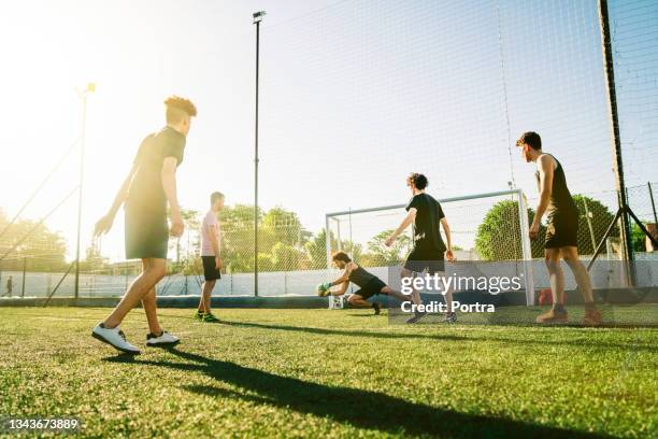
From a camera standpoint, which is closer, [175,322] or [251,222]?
[175,322]

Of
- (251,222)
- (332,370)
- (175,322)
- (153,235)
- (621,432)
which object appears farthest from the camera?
(251,222)

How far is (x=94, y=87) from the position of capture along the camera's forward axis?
555 inches

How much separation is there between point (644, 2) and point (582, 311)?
19.5 feet

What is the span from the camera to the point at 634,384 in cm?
190

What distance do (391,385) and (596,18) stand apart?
30.5 feet

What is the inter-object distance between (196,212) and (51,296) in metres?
50.4

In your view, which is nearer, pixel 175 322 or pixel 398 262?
pixel 175 322

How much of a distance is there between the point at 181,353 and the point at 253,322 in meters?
2.90

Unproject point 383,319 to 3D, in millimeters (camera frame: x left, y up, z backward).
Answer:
(-835, -1530, -6438)

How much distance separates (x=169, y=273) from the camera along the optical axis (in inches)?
763

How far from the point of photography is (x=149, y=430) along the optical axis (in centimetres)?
143

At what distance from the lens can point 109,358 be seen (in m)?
2.94

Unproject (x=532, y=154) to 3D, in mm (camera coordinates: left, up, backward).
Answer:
(-2319, 740, -4762)

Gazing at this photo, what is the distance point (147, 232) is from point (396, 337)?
2391 mm

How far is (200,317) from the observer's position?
667 centimetres

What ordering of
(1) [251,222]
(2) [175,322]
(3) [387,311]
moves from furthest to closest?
(1) [251,222] > (3) [387,311] > (2) [175,322]

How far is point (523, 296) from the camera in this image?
29.3ft

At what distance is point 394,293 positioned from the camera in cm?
696

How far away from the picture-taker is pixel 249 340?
3926mm

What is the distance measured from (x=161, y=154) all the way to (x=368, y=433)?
284 cm

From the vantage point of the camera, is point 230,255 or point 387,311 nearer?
point 387,311

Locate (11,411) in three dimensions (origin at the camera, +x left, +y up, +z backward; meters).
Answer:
(1.29, -0.78, -1.70)
